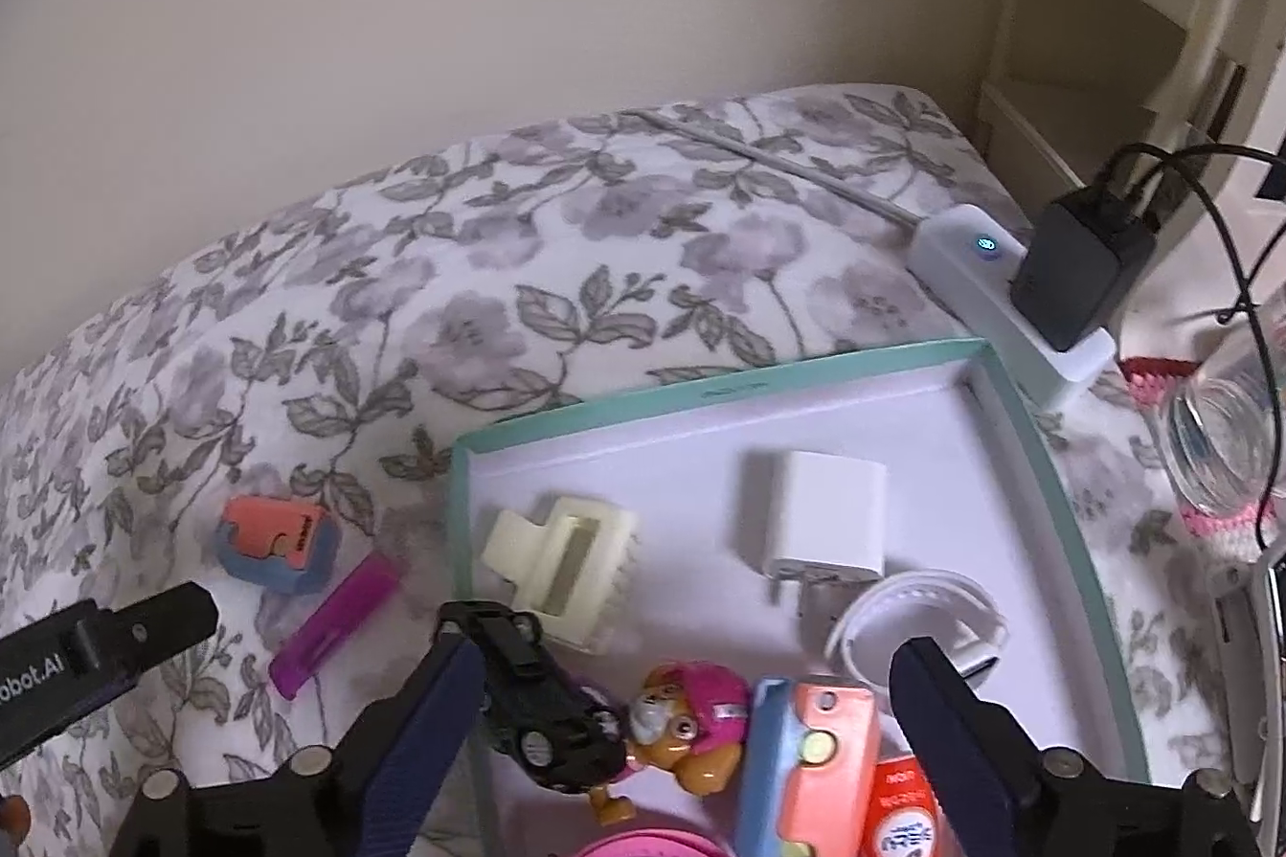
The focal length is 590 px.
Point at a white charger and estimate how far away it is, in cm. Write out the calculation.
Position in the image: (826, 527)
Opposite edges: (771, 514), (884, 525)
Size in the image = √((884 − 771)² + (525 − 514)²) = 114 px
Physical size ≈ 4.1 cm
Distance = focal length × physical size / size in the image = 590 × 4.1 / 114 = 21.2 cm
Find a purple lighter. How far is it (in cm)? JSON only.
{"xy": [364, 591], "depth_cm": 22.3}
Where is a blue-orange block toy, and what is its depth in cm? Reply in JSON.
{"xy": [274, 544], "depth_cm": 22.7}
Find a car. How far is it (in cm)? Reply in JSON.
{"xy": [555, 725], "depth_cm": 15.3}
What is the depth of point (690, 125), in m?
0.363
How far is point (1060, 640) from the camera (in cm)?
19.7
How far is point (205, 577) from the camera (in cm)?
24.1
